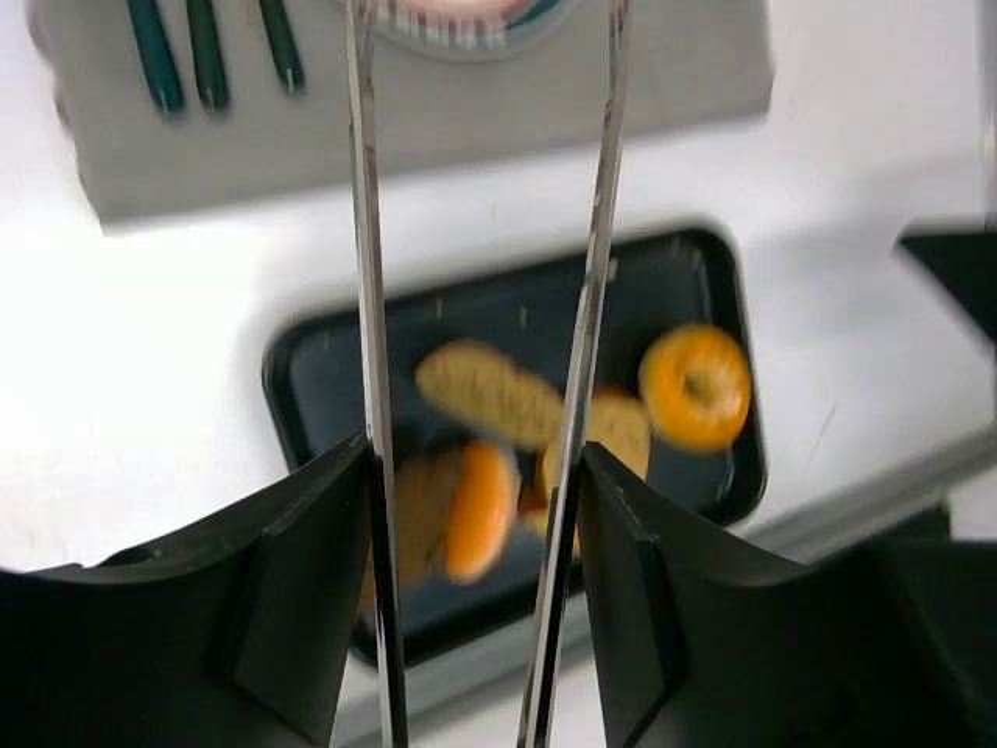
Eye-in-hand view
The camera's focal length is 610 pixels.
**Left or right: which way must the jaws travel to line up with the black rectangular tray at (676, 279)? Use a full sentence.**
Relative to my fingers, the black rectangular tray at (676, 279) is on my right.

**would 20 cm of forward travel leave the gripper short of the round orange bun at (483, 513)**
No.

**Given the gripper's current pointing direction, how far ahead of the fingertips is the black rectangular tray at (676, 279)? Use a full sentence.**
The forward distance from the fingertips along the approach axis to the black rectangular tray at (676, 279) is 0.266 m.

